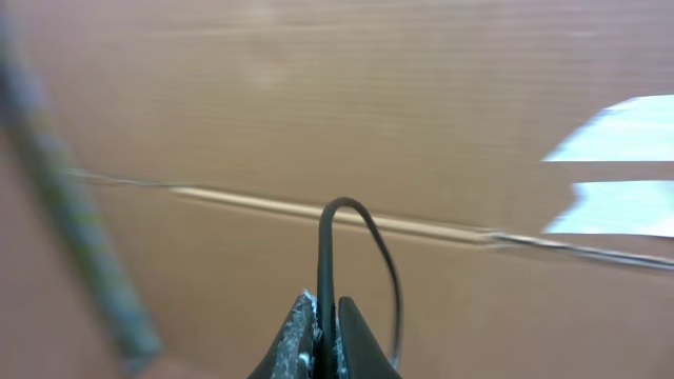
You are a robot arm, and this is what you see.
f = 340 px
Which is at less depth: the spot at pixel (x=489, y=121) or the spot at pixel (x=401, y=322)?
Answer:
The spot at pixel (x=489, y=121).
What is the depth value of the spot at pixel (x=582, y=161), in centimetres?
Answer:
Approximately 26.7cm.
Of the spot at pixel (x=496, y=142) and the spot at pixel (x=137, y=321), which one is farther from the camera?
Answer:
The spot at pixel (x=137, y=321).
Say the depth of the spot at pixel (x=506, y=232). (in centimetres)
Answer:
Approximately 31.5cm.
